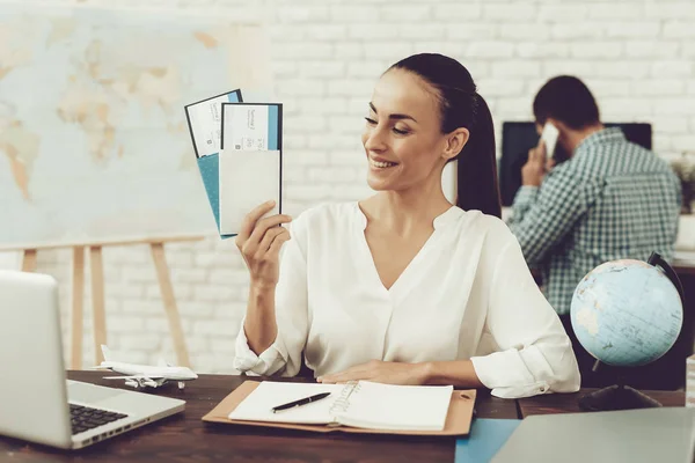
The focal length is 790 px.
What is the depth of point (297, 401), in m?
1.160
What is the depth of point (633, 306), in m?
1.160
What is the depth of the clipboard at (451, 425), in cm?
112.7
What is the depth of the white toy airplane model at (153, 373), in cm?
132.5
